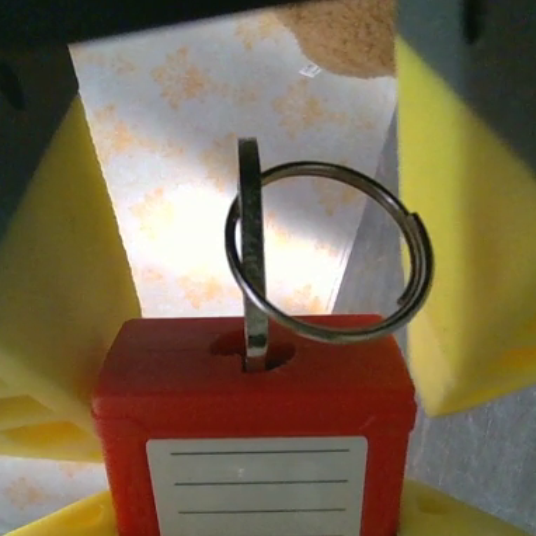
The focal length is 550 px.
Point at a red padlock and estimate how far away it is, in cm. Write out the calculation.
Position in the image: (257, 452)
Opposite edges: (109, 475), (402, 479)
Size in pixels = sqrt((402 - 109)^2 + (479 - 475)^2) = 293 px
Real size: about 3.6 cm
Depth = focal length * real size / size in pixels = 550 * 3.6 / 293 = 6.8 cm
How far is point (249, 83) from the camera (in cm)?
55.3
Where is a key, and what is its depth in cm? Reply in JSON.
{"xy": [253, 256], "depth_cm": 6.5}
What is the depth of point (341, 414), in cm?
6.4
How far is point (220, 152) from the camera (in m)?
0.58
